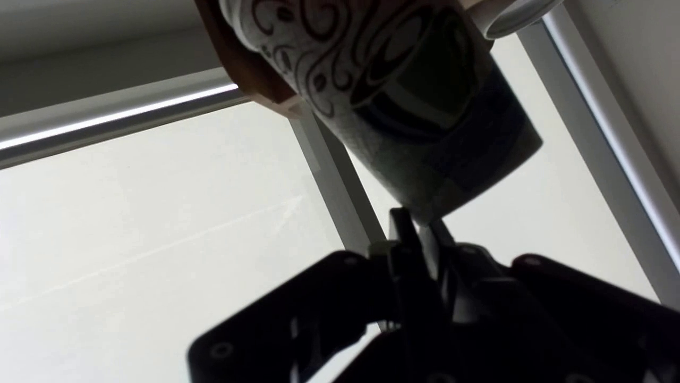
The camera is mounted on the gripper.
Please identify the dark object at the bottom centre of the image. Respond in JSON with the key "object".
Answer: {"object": "robotic gripper"}
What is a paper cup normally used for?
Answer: Holding drinks
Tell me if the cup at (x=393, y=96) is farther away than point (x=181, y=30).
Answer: No
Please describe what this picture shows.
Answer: A dark gripper is positioned just below a patterned cup, with bright window-like panels and grey frames in the background.
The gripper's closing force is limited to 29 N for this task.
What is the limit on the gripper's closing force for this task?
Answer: 29 N
